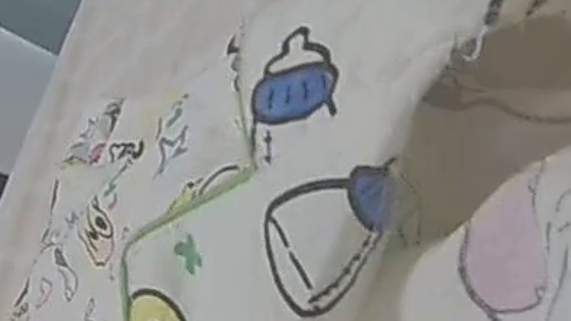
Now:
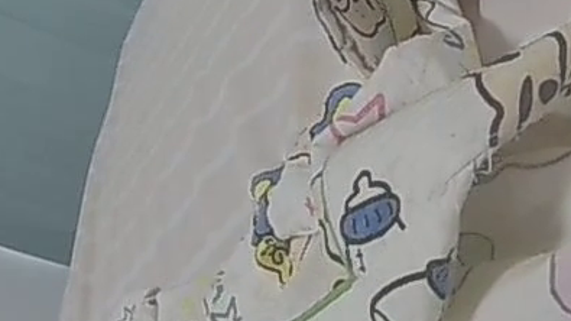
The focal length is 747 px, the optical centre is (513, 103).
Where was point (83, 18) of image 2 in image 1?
out of view
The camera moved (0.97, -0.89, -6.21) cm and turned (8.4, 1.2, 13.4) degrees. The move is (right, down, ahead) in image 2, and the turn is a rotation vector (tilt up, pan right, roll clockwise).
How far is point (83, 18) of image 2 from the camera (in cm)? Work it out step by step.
In image 1: out of view, so can't triangulate
Depth by eye ≈ 168.4 cm
